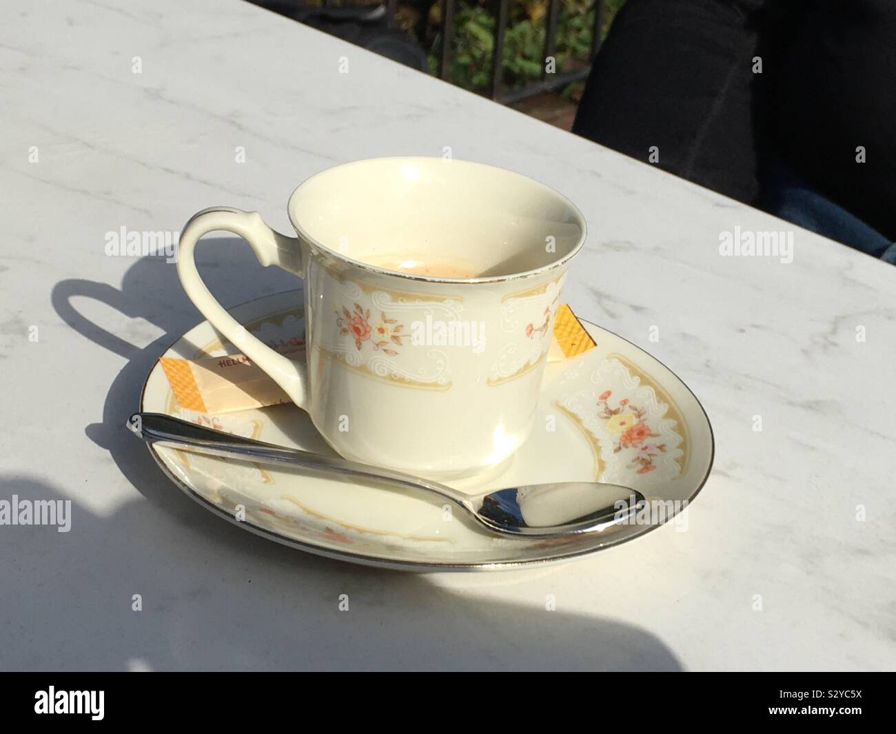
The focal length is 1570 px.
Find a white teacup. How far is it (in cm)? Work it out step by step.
Position in the image: (411, 304)
Opposite edges: (185, 229), (546, 351)
Size in pixels = √((546 - 185)² + (351 - 229)²) = 381 px
Actual size ≈ 9.9 cm
Depth = focal length · actual size / size in pixels = 1570 · 9.9 / 381 = 40.8 cm
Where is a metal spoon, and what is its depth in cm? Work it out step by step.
Position in the image: (482, 506)
Opposite edges: (127, 424), (633, 517)
Size in pixels = √((633 - 127)² + (517 - 424)²) = 514 px
Actual size ≈ 12.9 cm
Depth = focal length · actual size / size in pixels = 1570 · 12.9 / 514 = 39.4 cm
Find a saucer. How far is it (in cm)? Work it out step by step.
Position in the image: (423, 533)
Opposite edges: (163, 470), (710, 452)
Size in pixels = √((710 - 163)² + (470 - 452)²) = 547 px
Actual size ≈ 14.6 cm
Depth = focal length · actual size / size in pixels = 1570 · 14.6 / 547 = 41.9 cm
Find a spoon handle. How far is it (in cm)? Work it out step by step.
Position in the image: (269, 453)
Opposite edges: (127, 424), (463, 497)
Size in pixels = √((463 - 127)² + (497 - 424)²) = 344 px
Actual size ≈ 8.7 cm
Depth = focal length · actual size / size in pixels = 1570 · 8.7 / 344 = 39.7 cm
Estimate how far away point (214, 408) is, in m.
0.431
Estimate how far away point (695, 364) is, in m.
0.488
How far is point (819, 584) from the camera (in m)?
0.397
